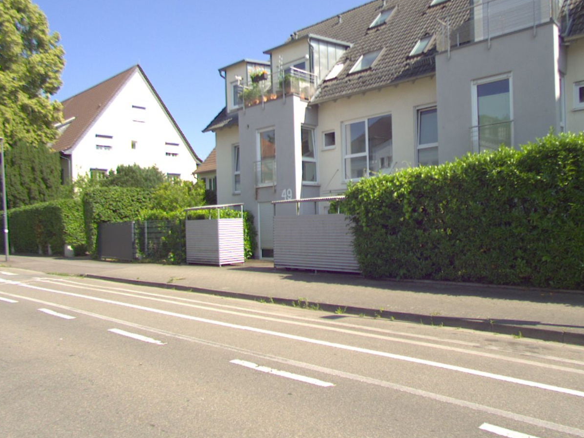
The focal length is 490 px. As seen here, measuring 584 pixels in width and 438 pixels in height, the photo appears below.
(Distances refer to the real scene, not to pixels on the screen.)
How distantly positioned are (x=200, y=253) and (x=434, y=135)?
29.6 ft

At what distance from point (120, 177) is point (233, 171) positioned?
17448 millimetres

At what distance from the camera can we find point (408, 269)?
1083cm

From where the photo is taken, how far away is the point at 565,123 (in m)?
12.9

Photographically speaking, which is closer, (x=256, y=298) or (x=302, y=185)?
(x=256, y=298)

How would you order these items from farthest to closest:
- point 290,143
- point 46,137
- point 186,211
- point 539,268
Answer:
point 46,137 → point 186,211 → point 290,143 → point 539,268

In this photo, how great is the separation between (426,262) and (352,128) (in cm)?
988

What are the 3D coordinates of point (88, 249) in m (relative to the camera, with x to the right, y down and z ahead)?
(-9.37, 1.37, 23.50)

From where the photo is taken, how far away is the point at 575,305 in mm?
7852

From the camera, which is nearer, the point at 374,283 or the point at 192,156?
the point at 374,283

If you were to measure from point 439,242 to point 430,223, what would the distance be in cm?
46

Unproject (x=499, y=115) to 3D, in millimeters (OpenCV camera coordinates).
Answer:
(5785, -2788, 13014)

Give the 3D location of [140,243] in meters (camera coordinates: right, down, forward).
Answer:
(-6.17, 0.99, 20.55)

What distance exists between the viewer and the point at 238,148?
21004 millimetres

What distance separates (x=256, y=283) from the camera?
1309 cm

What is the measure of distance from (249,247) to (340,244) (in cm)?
816

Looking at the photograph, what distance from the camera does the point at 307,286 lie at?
39.4 feet

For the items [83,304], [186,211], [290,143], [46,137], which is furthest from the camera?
[46,137]

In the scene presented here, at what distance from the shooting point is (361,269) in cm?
1202

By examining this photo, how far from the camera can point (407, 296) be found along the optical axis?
9.72m

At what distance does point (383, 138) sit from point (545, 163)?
1293 cm

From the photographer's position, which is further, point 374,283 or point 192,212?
point 192,212

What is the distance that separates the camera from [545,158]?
844 cm
